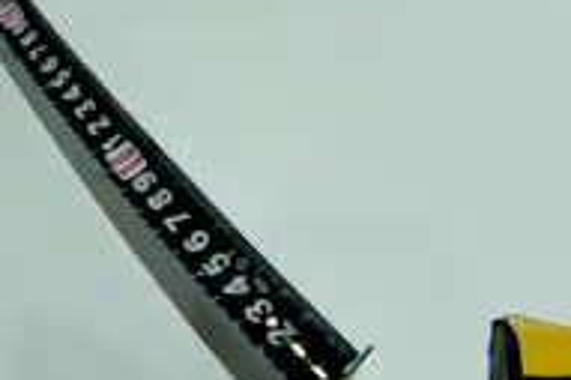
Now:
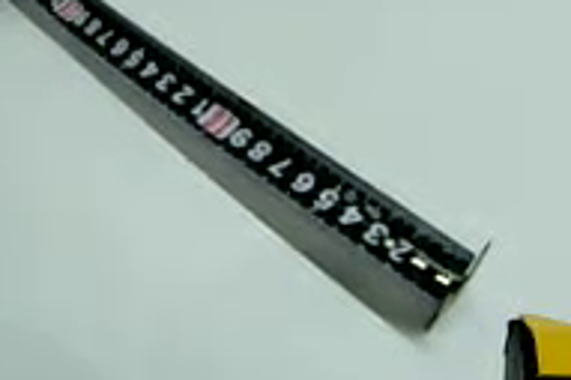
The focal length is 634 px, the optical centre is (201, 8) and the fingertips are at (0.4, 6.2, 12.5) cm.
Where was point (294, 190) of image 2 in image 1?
[185, 248]
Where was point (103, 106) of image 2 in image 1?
[29, 123]
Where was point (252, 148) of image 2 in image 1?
[153, 195]
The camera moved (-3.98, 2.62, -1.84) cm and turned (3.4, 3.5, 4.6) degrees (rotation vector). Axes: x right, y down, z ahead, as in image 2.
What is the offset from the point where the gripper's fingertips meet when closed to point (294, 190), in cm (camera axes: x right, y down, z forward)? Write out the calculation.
Same point in image 1: (185, 248)
Lens distortion: noticeable, but triangulation still works here
Without the rotation = (185, 248) rotated by (-3.4, -3.5, -4.6) degrees = (167, 295)
Disparity in x = 167 − 294 = -127 px
Pixels from centre = 167 − 201 = -34 px
Depth = (focal length × move right − pixels from centre × move ahead) ÷ disparity = (634 × (-3.98) − (-34) × (-1.84)) ÷ (-127) = (-2523.32 − 62.56) ÷ (-127) = -2585.88 ÷ (-127) = 20.4 cm
Right of the camera ≈ 3.1 cm
Down from the camera ≈ 6.0 cm
From the fingertips = (right, down, depth) − fingertips = (3.1, 6.0, 20.4) − (0.4, 6.2, 12.5) = (2.7, -0.2, 7.9) cm
Between the fingers? no
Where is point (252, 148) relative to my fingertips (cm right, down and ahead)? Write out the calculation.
Same point in image 1: (153, 195)
Lens distortion: small
Without the rotation = (153, 195) rotated by (-3.4, -3.5, -4.6) degrees = (130, 243)
Disparity in x = 130 − 252 = -122 px
Pixels from centre = 130 − 201 = -71 px
Depth = (focal length × move right − pixels from centre × move ahead) ÷ disparity = (634 × (-3.98) − (-71) × (-1.84)) ÷ (-122) = (-2523.32 − 130.64) ÷ (-122) = -2653.96 ÷ (-122) = 21.8 cm
Right of the camera = (x − centre x) × depth ÷ focal length = (252 − 201) × 21.8 ÷ 634 = 1.8 cm
Down from the camera = (y − centre y) × depth ÷ focal length = (148 − 8) × 21.8 ÷ 634 = 4.8 cm
From the fingertips = (right, down, depth) − fingertips = (1.8, 4.8, 21.8) − (0.4, 6.2, 12.5) = (1.4, -1.4, 9.3) cm
Between the fingers? no
